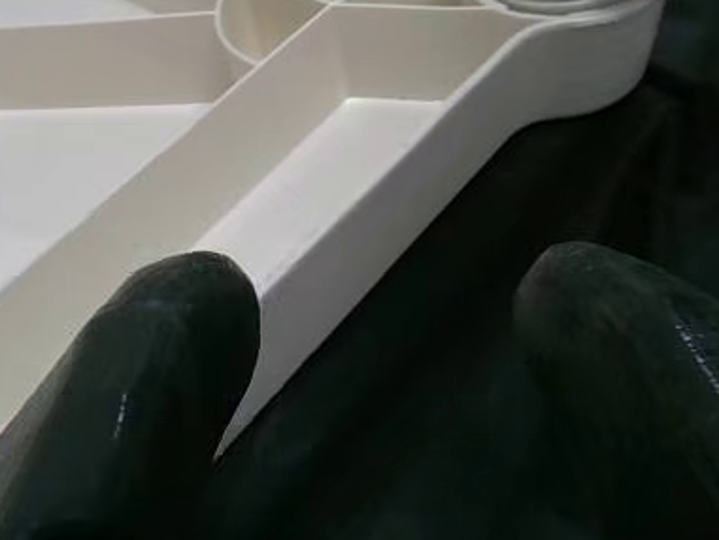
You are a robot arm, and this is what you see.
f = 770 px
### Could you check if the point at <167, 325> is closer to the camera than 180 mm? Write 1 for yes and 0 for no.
1

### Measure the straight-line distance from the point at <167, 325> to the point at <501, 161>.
The distance of the point at <167, 325> from the point at <501, 161> is about 132 mm.

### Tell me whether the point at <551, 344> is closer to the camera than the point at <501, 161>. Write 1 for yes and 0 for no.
1

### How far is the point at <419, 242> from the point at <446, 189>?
From the point at <419, 242> to the point at <446, 189> it is 15 mm.

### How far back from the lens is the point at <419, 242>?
From where the picture was taken, the point at <419, 242> is about 175 mm away.

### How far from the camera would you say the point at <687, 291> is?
The range from the camera to the point at <687, 291> is 78 mm.

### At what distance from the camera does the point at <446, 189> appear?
The camera's distance to the point at <446, 189> comes out to 180 mm.

